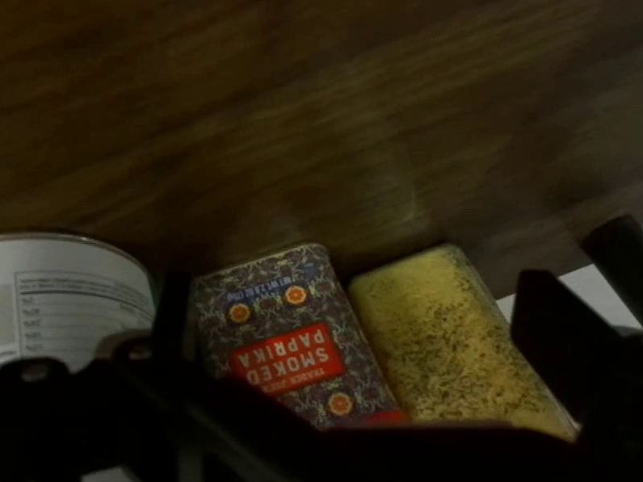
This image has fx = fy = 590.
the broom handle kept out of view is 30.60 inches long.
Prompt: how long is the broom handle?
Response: the broom handle is 30.60 inches long.

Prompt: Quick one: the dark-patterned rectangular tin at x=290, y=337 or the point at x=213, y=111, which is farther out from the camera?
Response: the dark-patterned rectangular tin

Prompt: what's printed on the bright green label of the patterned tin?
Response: the label's red, not green; it says smoked paprika

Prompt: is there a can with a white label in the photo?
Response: yes, there's a can with a white label on the left side.

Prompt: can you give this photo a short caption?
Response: a gripper hovers over a can, a patterned spice tin and a speckled yellow container by a dark wooden surface.

